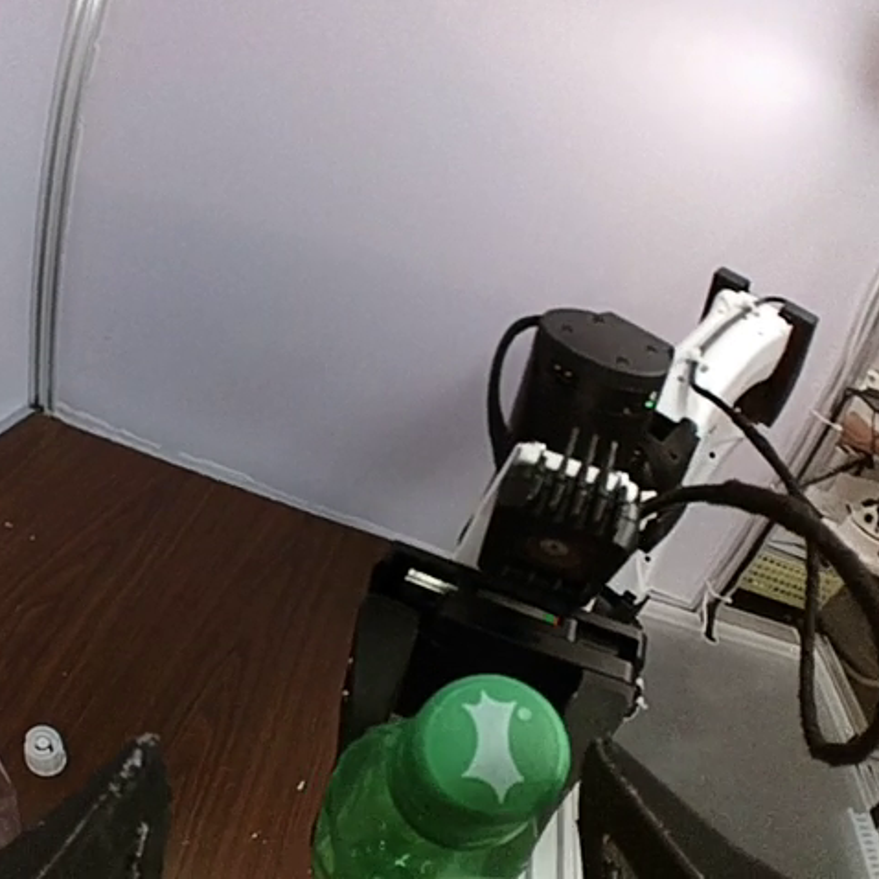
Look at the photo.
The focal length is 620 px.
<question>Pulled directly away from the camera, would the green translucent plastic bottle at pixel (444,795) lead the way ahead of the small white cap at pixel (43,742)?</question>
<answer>No</answer>
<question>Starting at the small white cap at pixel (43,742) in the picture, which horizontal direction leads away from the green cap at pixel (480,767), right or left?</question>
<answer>Left</answer>
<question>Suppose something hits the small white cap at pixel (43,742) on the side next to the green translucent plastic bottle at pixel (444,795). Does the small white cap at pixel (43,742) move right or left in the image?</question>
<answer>Left</answer>
